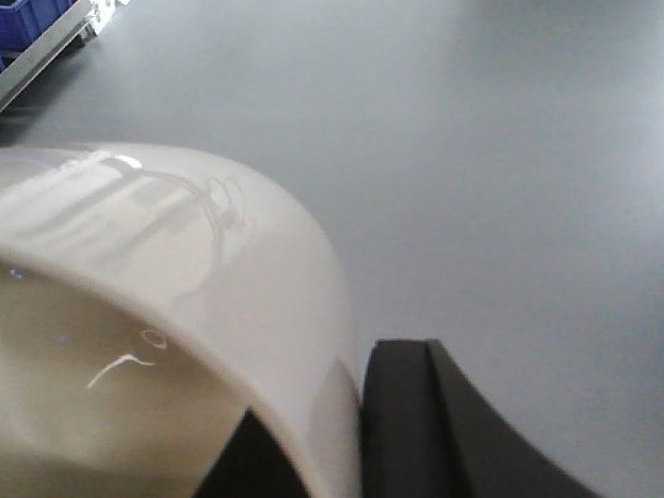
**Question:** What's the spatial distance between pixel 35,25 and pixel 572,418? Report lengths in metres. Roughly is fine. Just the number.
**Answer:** 2.1

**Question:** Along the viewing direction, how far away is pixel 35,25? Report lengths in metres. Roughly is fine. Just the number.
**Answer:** 2.1

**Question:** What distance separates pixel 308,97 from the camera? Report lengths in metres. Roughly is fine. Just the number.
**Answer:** 2.0

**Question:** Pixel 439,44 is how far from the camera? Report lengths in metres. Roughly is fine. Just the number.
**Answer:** 2.1

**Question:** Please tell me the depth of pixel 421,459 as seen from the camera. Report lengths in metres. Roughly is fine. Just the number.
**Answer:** 0.1

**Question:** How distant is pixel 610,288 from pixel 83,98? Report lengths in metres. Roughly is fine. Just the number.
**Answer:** 1.9

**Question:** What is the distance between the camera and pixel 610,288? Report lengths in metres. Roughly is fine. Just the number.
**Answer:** 1.3

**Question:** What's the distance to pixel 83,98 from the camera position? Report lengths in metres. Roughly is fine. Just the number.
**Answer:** 2.2

